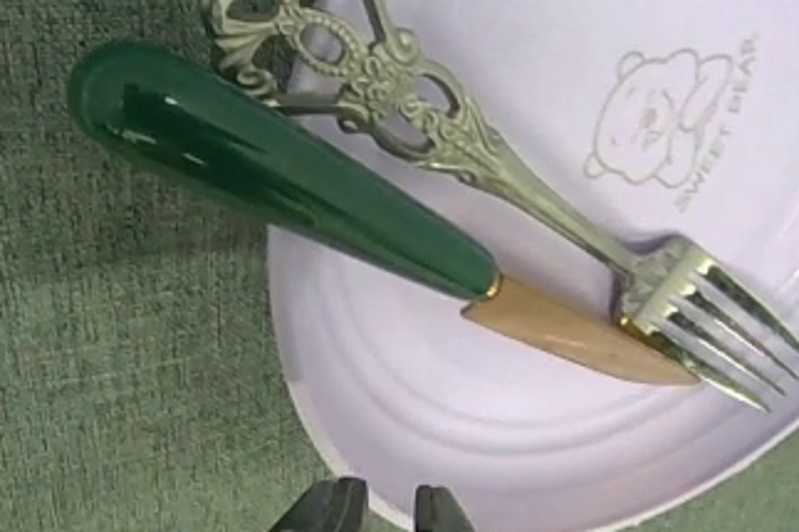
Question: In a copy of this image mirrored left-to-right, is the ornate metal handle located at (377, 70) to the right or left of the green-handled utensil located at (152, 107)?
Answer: left

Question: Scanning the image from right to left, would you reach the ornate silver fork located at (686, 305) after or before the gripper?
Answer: before

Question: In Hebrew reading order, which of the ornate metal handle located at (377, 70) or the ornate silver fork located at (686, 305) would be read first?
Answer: the ornate silver fork

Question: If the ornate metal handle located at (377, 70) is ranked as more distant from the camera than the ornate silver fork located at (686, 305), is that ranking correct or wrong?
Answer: wrong

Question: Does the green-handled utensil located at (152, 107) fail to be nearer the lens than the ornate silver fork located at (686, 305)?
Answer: no

